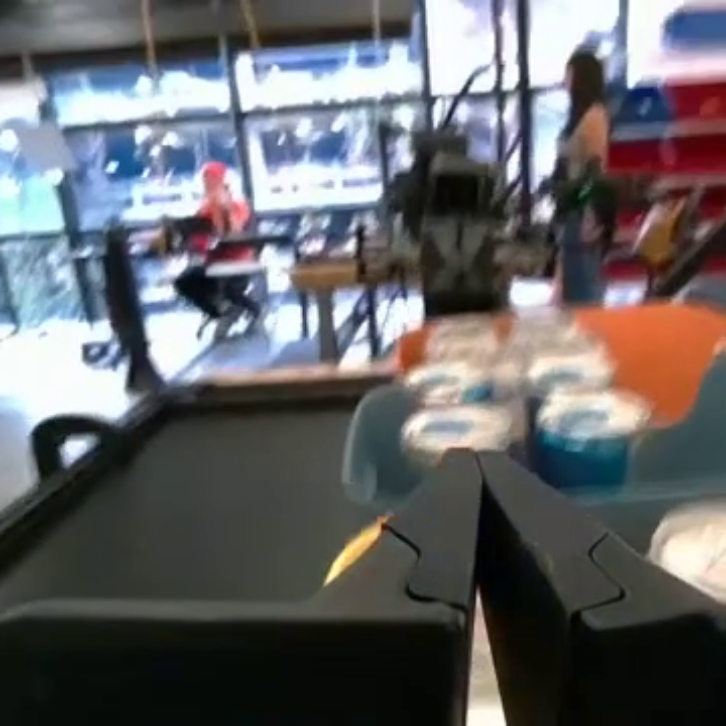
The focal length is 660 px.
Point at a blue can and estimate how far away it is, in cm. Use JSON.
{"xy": [591, 424], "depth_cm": 28.0}
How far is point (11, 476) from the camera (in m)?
2.880
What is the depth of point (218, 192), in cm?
403.6
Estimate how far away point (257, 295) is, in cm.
395.3
